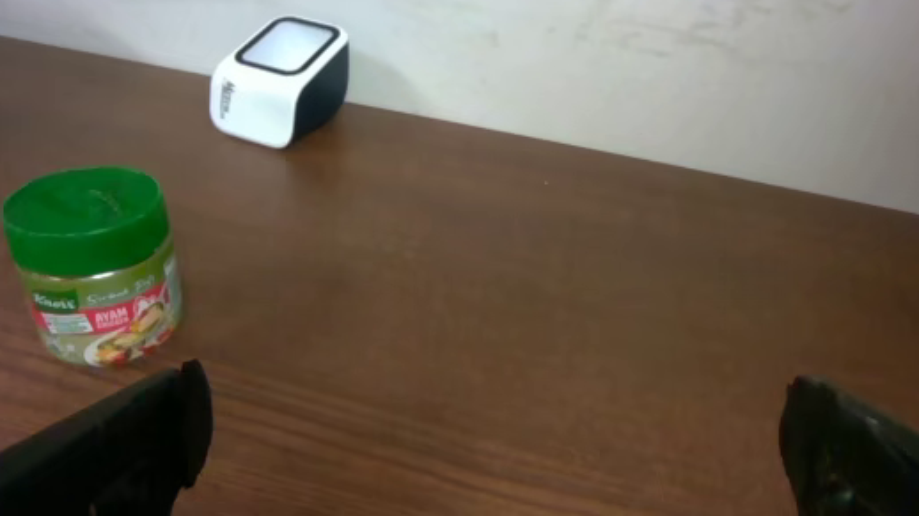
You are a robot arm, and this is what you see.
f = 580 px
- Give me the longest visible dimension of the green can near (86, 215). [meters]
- about 0.100 meters
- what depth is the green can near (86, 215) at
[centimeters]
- about 26.7 centimeters
